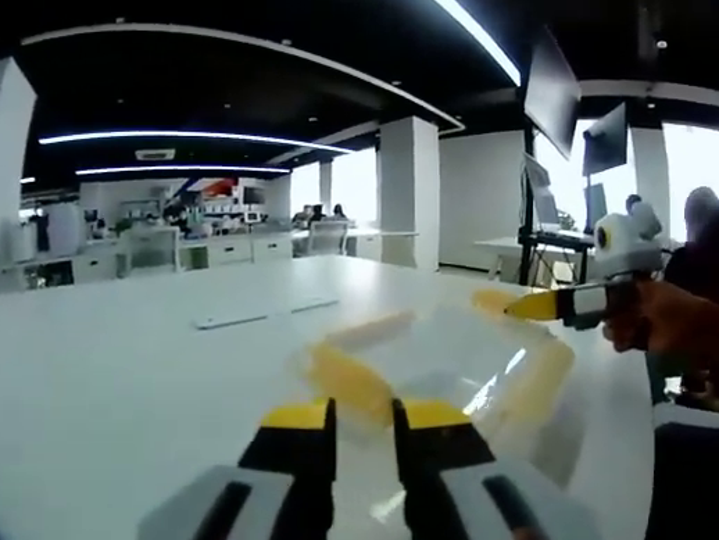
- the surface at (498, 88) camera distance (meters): 3.389
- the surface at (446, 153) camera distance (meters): 5.837
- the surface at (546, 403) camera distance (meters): 0.235
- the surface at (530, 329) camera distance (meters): 0.435
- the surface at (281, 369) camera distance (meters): 0.332
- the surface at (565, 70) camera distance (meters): 0.680
